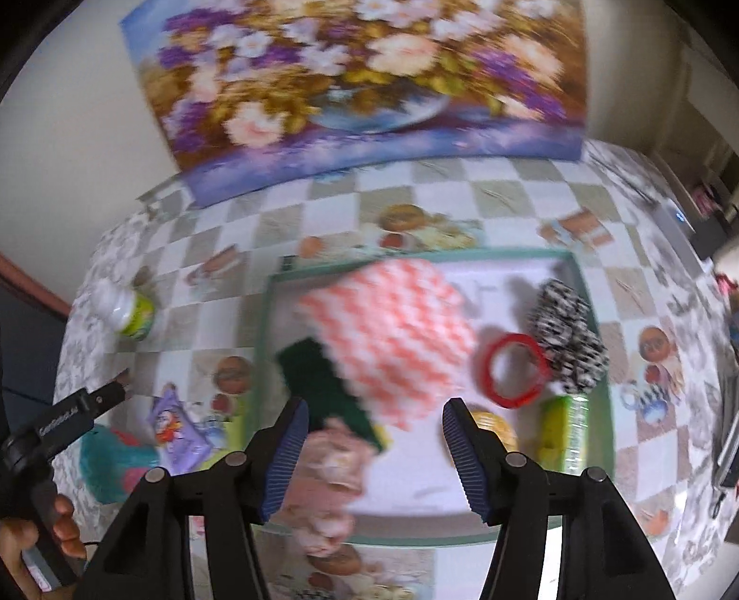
Work out how far the point at (249, 340) is from the camera's viewpoint. Use a full sentence.
In camera coordinates, the point at (249, 340) has a depth of 27.9 cm.
Work out how far the point at (549, 355) is from the camera's viewpoint. Use a full sentence.
In camera coordinates, the point at (549, 355) has a depth of 19.1 cm.
Work out how far the point at (576, 198) is from the camera's viewpoint. Use a full sentence.
In camera coordinates, the point at (576, 198) has a depth of 27.2 cm.
